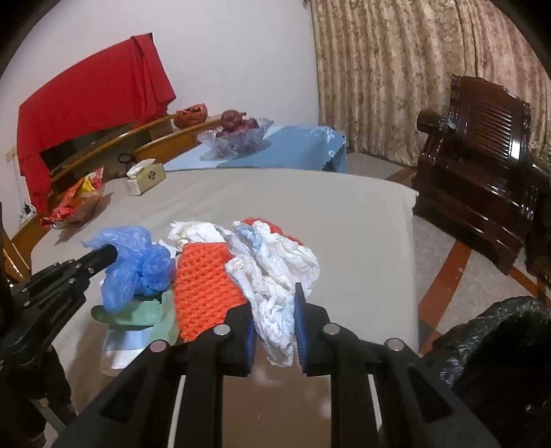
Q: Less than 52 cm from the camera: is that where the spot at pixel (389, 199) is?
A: Yes.
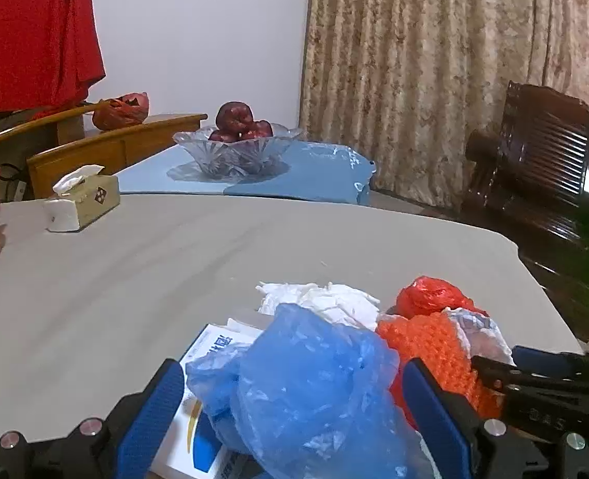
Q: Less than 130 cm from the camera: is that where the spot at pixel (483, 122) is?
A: No.
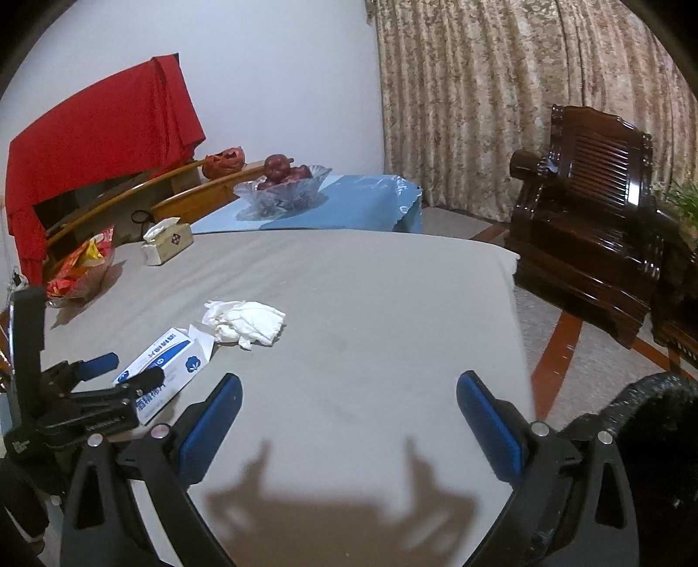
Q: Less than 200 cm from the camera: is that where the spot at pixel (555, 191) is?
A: Yes.
